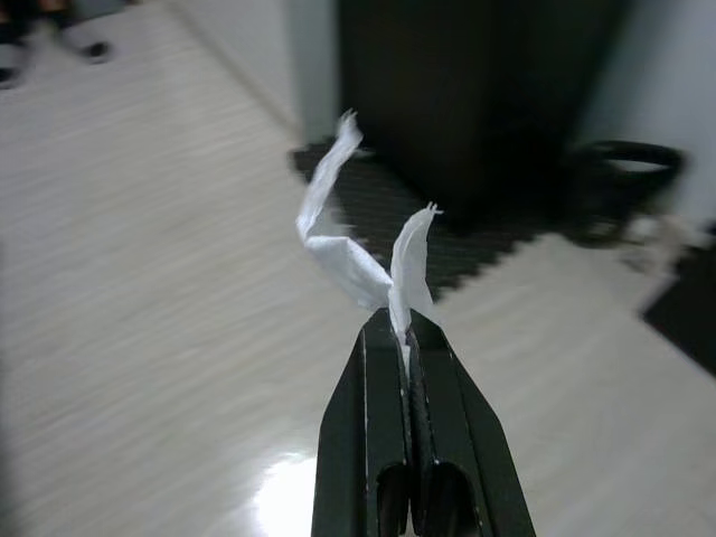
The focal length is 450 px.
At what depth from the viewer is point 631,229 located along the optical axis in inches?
36.48

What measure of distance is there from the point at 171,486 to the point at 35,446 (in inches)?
10.67

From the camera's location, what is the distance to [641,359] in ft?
2.810

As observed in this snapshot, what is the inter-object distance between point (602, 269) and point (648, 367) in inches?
8.54

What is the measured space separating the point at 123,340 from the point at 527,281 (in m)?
0.834

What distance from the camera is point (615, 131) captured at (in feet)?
3.036

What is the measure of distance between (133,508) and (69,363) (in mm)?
306

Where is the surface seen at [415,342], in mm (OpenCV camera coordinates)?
(11, 15, 86)

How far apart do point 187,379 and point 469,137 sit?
693mm

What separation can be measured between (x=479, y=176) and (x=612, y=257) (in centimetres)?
36.3

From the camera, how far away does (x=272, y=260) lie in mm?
1008

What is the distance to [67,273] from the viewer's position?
99.6 cm

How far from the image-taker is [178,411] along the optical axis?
841mm

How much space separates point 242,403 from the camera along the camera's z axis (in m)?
0.841

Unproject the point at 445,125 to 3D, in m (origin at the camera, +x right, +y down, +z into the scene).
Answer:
(0.163, -0.257, 0.844)

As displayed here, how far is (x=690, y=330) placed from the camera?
82.7 centimetres

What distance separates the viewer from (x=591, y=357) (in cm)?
85.8

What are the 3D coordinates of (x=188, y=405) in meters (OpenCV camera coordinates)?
(-0.316, 0.263, 0.844)
